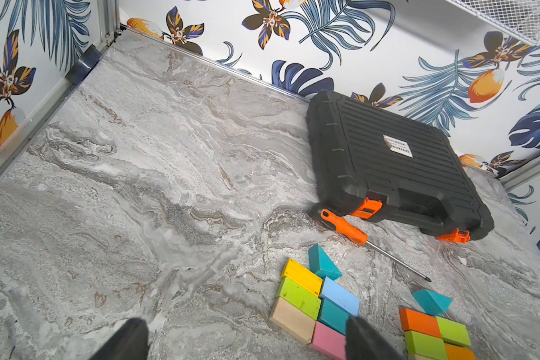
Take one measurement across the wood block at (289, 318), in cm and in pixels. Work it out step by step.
Physical span ≈ 6.3 cm
Endpoints: (273, 307), (312, 334)
Span in the image = √((312 - 273)² + (334 - 307)²) = 47 px
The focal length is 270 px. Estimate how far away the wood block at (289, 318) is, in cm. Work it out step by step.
Distance = focal length × physical span / span in the image = 270 × 6.3 / 47 = 36.2 cm
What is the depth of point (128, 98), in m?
0.498
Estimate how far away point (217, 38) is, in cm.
64.9
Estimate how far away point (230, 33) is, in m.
0.637
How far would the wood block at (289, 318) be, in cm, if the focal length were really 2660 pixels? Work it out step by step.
Distance = focal length × physical span / span in the image = 2660 × 6.3 / 47 = 356.6 cm
